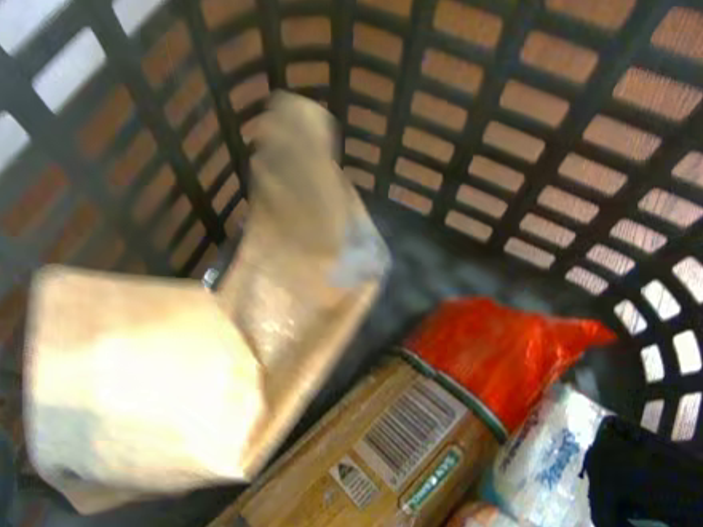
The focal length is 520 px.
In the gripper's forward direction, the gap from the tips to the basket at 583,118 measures 0.13m.
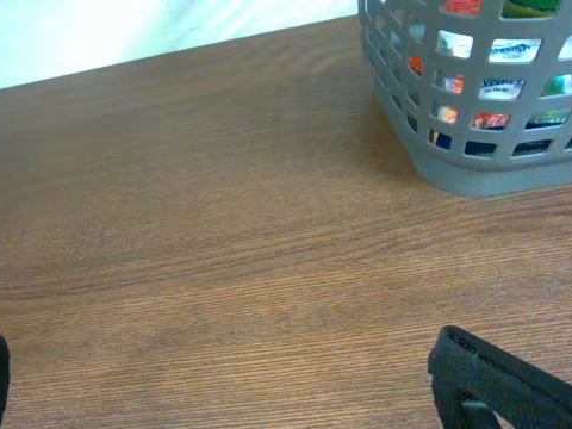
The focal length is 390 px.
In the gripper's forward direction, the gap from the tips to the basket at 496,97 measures 0.16m.
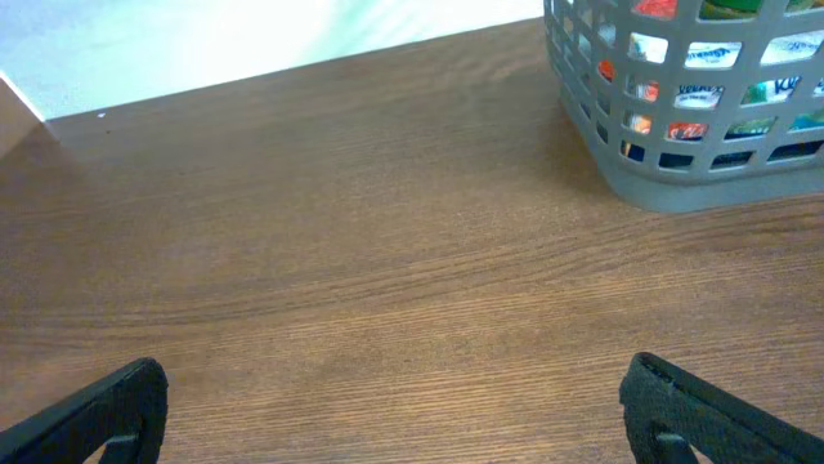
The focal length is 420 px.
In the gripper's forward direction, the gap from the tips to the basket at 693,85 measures 0.15m.
